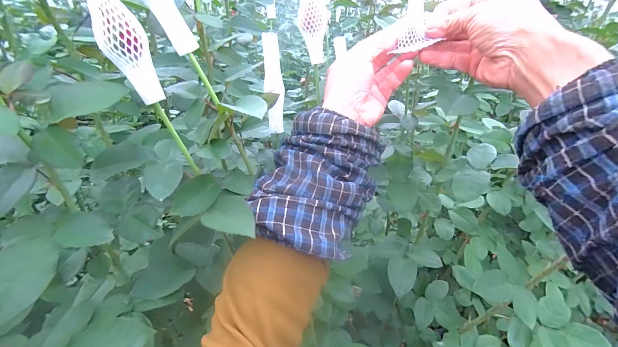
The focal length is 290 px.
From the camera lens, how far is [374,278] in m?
0.494

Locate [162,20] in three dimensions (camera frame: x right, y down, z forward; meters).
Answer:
(-0.110, -0.114, 0.217)

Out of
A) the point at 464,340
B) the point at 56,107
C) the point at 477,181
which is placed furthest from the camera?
the point at 464,340

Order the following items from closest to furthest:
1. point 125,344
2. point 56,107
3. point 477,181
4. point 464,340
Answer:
point 56,107, point 125,344, point 477,181, point 464,340

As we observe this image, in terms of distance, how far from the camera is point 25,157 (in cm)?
19.0

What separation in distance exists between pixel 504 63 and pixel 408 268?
266 mm

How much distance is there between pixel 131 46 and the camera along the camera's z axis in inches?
7.05

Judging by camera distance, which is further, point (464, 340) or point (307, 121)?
point (464, 340)

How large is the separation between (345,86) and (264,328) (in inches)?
8.51

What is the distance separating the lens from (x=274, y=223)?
0.712ft

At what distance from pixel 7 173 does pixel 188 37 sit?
0.151m

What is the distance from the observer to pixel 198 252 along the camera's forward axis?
299mm

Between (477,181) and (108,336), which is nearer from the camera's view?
(108,336)

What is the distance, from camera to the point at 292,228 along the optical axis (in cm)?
22.1

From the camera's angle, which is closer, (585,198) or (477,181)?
(585,198)

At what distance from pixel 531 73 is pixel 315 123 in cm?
16.5

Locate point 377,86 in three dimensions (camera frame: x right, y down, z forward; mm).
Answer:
(75, -94, 314)

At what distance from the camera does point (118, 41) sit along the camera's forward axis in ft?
0.572

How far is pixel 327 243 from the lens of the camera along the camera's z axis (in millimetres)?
226

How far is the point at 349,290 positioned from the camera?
37.6cm

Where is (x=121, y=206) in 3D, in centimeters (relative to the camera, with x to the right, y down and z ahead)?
(-15.0, 2.6, 23.3)

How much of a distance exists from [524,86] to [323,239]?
193 millimetres

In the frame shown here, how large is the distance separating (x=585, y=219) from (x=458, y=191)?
14.5 cm
